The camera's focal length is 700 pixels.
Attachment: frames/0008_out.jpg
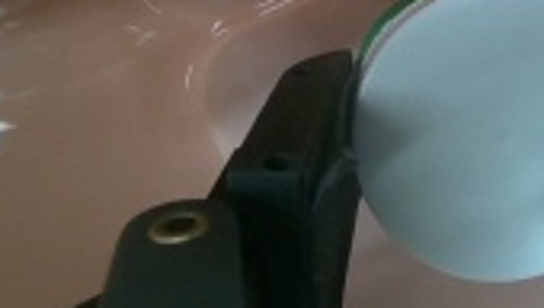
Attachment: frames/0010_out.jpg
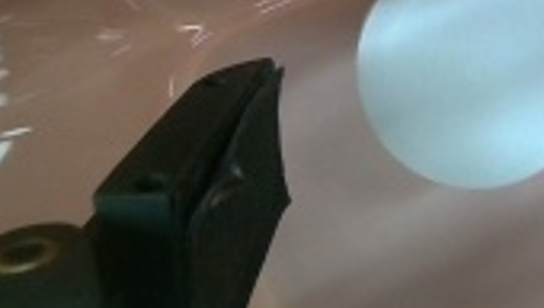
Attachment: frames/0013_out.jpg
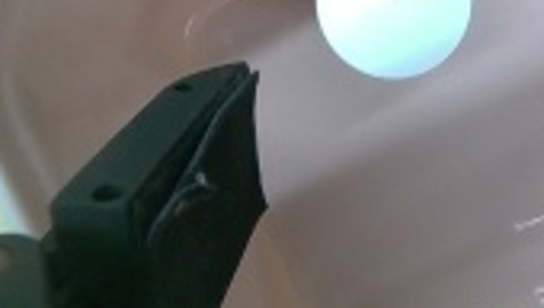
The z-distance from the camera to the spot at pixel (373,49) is 0.175m.
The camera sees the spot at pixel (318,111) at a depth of 0.234m.
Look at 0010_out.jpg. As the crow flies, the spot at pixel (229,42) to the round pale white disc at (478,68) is 0.075m.
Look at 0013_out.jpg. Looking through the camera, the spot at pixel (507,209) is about 0.235m away.
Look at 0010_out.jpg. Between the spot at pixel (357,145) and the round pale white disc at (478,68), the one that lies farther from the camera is the spot at pixel (357,145).
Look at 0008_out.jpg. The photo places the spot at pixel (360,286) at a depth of 0.189m.
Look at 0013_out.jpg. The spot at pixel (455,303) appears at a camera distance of 0.243m.
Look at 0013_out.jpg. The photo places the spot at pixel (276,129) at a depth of 0.237m.
